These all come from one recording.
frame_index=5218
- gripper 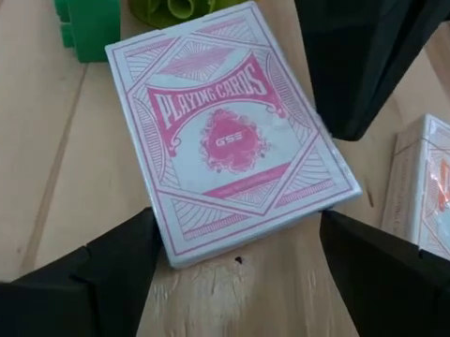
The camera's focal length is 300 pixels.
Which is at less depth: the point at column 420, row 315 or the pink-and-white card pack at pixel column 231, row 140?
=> It looks like the point at column 420, row 315 is nearer.
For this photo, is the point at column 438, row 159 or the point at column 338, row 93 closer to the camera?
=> The point at column 338, row 93 is closer to the camera.
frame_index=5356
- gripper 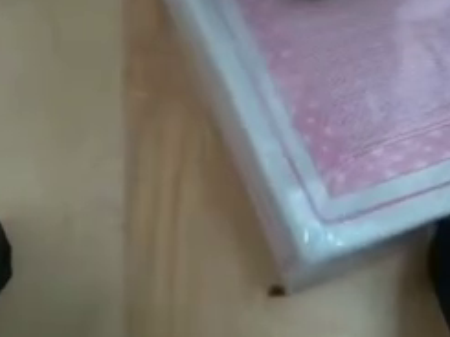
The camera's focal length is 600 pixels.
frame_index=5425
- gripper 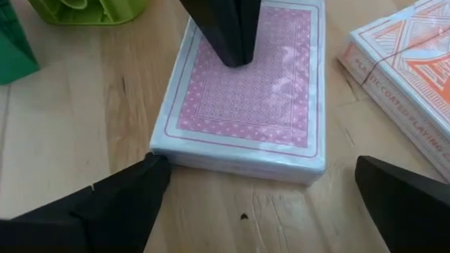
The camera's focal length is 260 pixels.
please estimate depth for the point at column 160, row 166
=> The point at column 160, row 166 sits about 101 mm away.
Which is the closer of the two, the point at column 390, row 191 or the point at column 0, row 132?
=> Looks like the point at column 390, row 191.
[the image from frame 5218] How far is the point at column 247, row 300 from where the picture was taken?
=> Close to 111 mm.
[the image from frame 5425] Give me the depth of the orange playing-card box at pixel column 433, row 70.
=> It's about 109 mm away.
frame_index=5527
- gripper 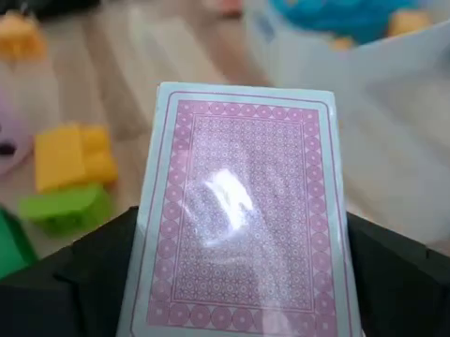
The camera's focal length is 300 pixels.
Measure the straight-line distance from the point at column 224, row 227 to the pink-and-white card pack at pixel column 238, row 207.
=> That's roughly 7 mm.
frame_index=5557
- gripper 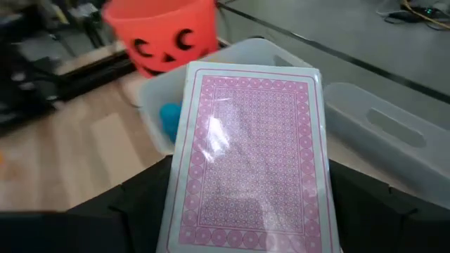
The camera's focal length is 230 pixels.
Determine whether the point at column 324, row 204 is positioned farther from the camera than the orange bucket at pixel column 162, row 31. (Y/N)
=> N
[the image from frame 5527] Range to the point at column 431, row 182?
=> 246 mm or so.
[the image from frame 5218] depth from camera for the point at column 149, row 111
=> Depth: 113 mm.
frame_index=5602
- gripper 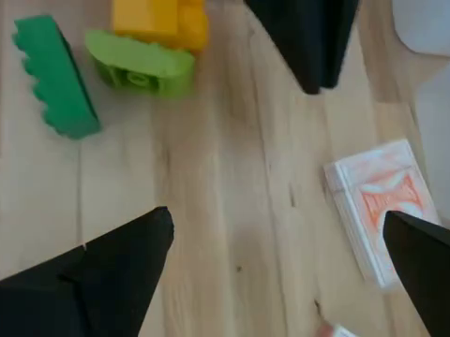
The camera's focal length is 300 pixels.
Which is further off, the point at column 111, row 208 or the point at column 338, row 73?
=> That's the point at column 111, row 208.
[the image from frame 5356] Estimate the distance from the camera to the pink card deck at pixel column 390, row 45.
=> I'd say 110 mm.
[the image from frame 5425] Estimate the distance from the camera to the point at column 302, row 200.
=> It's about 107 mm away.
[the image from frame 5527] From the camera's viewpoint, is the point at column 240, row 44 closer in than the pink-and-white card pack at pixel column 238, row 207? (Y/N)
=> N
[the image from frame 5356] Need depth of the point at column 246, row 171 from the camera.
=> Approximately 110 mm.
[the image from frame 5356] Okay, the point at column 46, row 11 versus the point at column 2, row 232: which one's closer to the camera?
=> The point at column 2, row 232 is nearer the lens.
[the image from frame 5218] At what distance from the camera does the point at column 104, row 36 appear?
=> That's 128 mm.
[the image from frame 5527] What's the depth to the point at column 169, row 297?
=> Roughly 83 mm from the viewpoint.
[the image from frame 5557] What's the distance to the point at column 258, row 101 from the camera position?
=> Depth: 103 mm.
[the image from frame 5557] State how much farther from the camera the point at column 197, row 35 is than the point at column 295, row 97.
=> That's about 240 mm.
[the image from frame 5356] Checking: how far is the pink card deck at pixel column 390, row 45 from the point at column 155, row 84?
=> Looks like 46 mm.
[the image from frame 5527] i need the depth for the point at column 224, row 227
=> Close to 93 mm.
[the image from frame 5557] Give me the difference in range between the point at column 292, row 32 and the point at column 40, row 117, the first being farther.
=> Depth difference is 1836 mm.
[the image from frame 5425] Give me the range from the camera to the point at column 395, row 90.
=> I'd say 110 mm.
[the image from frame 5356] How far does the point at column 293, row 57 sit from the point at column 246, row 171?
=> It comes to 22 mm.
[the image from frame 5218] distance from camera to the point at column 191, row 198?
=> Maybe 102 mm.
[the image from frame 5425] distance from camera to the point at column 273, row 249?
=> Around 100 mm.
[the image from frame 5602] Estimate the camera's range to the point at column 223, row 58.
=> Maybe 229 mm.
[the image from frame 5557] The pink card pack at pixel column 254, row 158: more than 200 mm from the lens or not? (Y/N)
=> N
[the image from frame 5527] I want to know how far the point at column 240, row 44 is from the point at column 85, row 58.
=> approx 188 mm
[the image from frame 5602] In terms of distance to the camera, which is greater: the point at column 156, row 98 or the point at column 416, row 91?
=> The point at column 416, row 91 is the farther one.
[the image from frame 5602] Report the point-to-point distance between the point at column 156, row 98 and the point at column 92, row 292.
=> The distance is about 167 mm.
